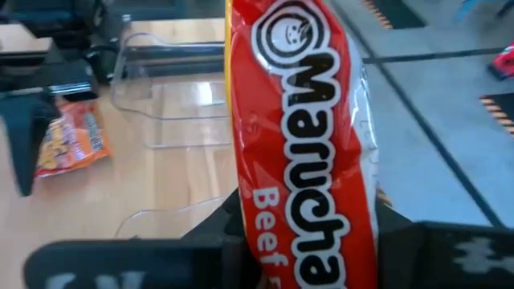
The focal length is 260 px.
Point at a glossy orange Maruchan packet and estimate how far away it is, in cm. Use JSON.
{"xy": [306, 145], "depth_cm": 6.1}
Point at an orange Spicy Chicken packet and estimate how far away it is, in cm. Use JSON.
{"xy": [75, 144], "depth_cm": 36.9}
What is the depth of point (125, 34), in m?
0.564
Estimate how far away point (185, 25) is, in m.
0.613
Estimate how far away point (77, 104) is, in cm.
40.8
